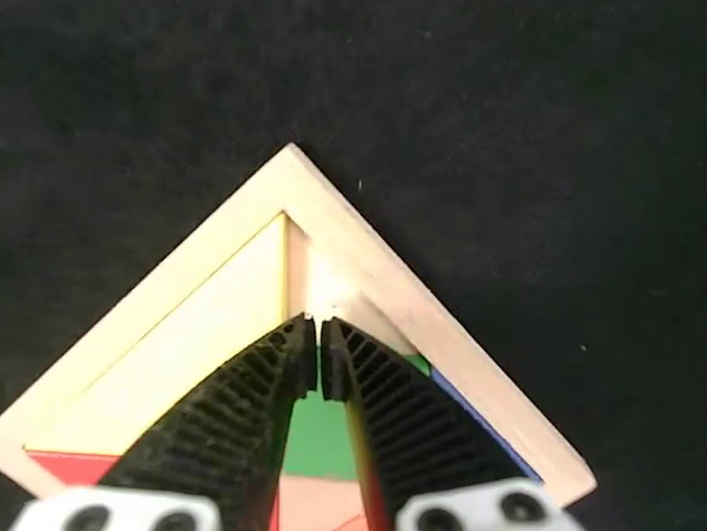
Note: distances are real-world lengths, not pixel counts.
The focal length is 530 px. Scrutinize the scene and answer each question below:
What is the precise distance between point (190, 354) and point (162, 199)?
0.040 m

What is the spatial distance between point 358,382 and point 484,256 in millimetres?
44

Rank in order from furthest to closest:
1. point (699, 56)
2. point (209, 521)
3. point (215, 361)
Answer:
point (215, 361)
point (699, 56)
point (209, 521)

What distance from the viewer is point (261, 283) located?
12.9cm

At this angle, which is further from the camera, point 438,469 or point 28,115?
point 28,115

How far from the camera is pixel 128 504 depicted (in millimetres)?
76

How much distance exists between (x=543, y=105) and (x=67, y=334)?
12.7 cm

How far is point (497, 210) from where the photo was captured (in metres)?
0.122

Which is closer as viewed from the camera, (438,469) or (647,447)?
(438,469)

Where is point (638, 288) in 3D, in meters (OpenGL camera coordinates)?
(0.070, -0.006, -0.128)

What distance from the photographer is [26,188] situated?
0.405 feet

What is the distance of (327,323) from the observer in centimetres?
12.8

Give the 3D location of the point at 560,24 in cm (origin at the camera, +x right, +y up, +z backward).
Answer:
(4.2, 4.9, -10.7)

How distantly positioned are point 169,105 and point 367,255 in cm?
5.4

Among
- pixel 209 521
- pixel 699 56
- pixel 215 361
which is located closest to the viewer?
pixel 209 521

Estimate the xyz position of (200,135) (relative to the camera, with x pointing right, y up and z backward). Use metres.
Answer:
(-0.033, 0.028, -0.118)

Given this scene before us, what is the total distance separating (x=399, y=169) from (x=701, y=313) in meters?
0.084

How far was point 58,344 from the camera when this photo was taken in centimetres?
13.9

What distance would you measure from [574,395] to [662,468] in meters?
0.038

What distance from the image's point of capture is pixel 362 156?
11.8cm

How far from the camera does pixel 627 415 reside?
5.58 inches

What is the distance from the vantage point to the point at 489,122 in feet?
0.376

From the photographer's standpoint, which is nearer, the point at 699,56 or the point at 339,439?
the point at 699,56
